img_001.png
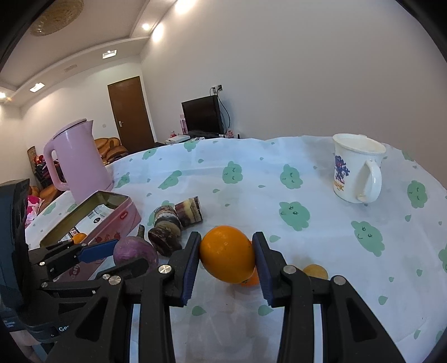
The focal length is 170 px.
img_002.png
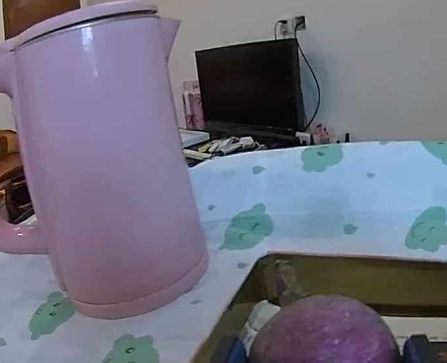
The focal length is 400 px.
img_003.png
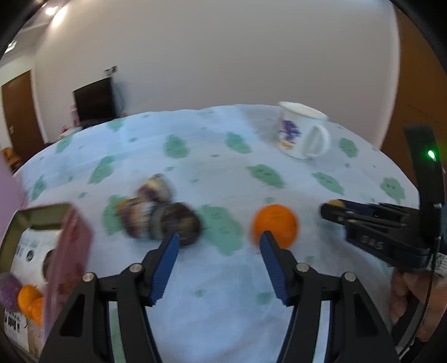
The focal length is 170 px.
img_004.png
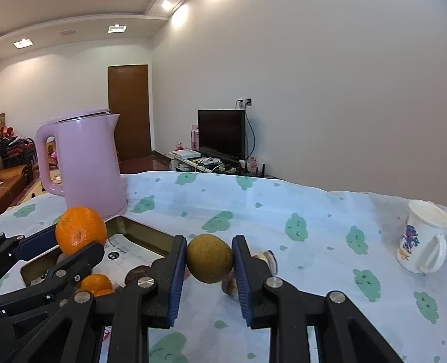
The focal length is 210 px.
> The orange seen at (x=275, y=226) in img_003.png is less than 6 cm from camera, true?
no
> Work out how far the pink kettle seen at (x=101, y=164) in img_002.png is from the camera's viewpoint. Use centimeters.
27.2 cm
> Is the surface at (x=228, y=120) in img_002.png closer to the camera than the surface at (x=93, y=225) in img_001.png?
no
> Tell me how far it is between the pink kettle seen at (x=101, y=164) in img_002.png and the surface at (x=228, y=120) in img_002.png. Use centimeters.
194.7 cm
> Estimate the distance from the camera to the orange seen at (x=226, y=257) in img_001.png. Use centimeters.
9.8 cm
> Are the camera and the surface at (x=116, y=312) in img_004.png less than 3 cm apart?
no
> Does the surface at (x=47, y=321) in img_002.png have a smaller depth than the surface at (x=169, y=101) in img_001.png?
yes
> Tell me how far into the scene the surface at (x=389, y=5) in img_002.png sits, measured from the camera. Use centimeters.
138.6 cm
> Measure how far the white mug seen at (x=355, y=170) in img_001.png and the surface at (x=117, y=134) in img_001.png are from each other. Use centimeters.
456.8 cm
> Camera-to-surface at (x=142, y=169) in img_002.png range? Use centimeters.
28.5 cm
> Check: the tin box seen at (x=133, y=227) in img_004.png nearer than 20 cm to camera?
no
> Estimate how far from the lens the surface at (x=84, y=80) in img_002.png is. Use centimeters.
25.6 cm
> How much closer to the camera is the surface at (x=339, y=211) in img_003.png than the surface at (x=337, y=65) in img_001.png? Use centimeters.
55.5 cm
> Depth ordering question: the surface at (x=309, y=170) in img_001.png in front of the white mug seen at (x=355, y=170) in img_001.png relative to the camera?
no
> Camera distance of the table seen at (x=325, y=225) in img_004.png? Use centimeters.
35.5 cm
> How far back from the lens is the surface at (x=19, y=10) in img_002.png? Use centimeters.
353.2 cm
